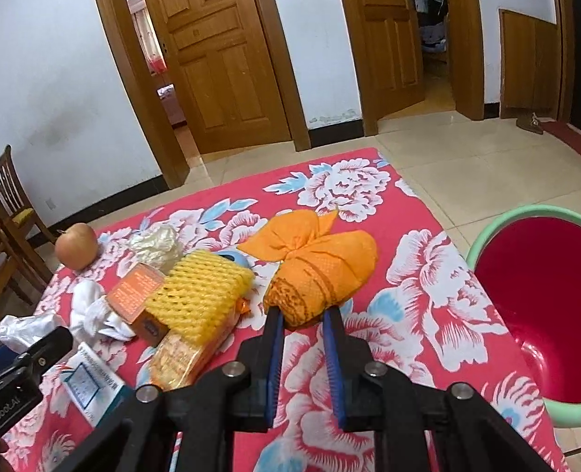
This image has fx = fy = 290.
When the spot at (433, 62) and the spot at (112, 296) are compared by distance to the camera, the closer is the spot at (112, 296).
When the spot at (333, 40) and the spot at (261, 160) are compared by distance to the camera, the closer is the spot at (333, 40).
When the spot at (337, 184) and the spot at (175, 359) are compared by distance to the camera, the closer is the spot at (175, 359).
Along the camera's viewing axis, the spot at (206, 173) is 1.87m out.
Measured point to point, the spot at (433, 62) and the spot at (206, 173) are 2.96m apart.
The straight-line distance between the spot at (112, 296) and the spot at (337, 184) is 0.27m.
